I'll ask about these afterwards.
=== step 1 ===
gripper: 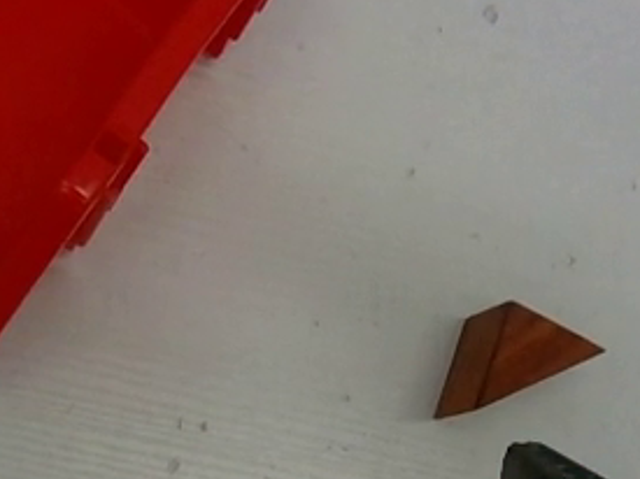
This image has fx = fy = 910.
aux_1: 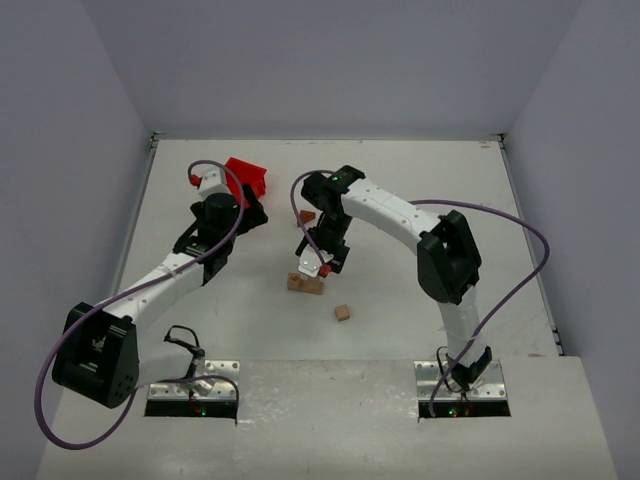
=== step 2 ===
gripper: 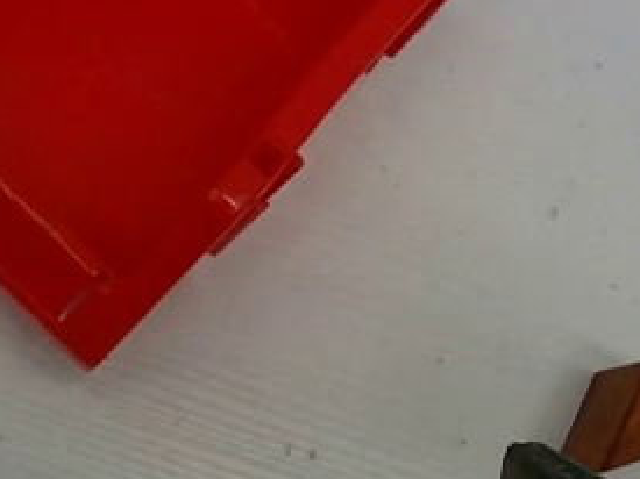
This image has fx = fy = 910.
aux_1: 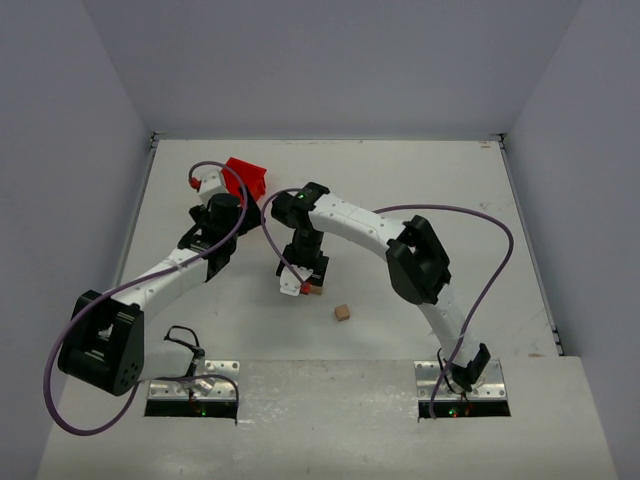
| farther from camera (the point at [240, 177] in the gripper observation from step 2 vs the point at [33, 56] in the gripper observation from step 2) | The point at [33, 56] in the gripper observation from step 2 |
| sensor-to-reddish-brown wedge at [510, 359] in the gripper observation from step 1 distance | 30.8 centimeters |
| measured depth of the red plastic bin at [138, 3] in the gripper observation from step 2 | 29.7 centimeters |
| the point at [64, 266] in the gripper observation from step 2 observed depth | 22.9 centimeters |
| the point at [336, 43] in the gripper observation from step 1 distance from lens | 35.3 centimeters |
